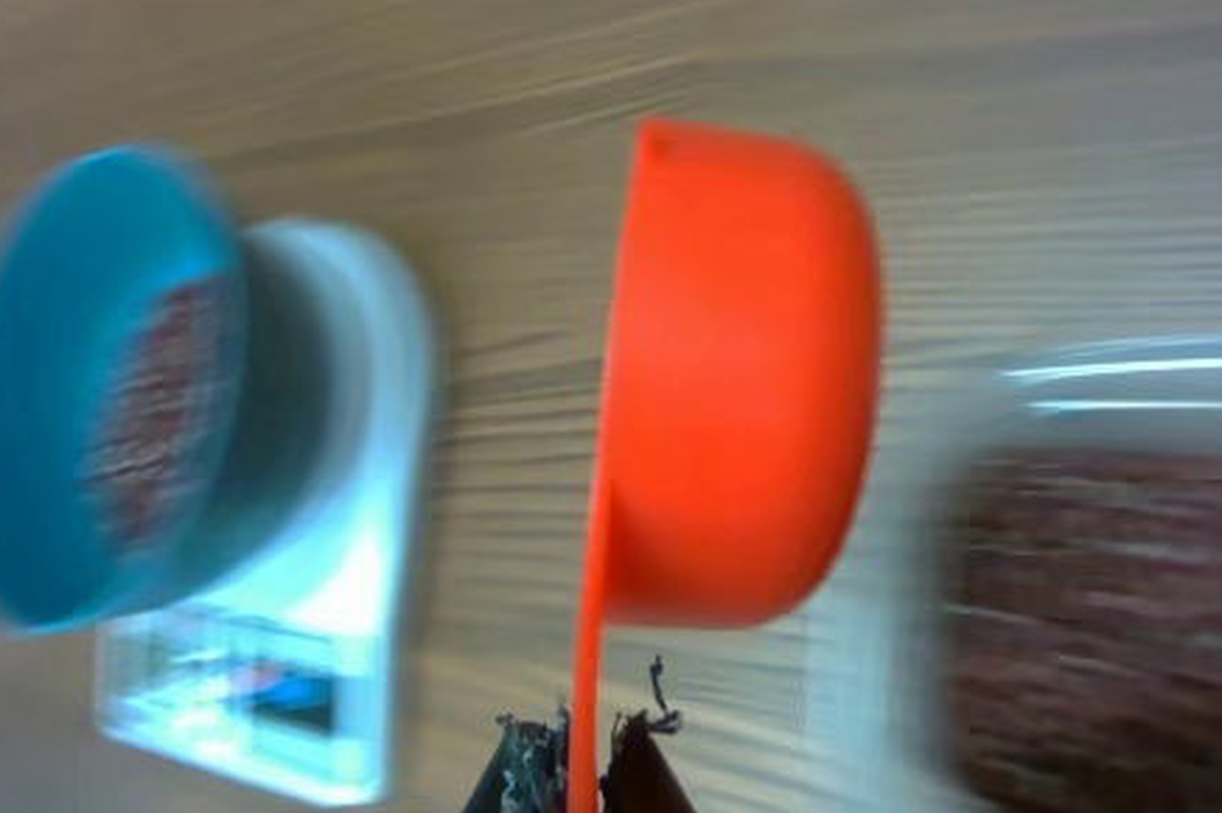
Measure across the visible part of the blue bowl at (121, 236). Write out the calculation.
Actual size ≈ 16.8 cm
Edge pixels: (42, 630), (148, 151)
Size in pixels = sqrt((148 - 42)^2 + (630 - 151)^2) = 491 px
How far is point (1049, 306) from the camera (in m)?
0.25
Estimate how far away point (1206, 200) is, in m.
0.23
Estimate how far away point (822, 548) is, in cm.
10.2
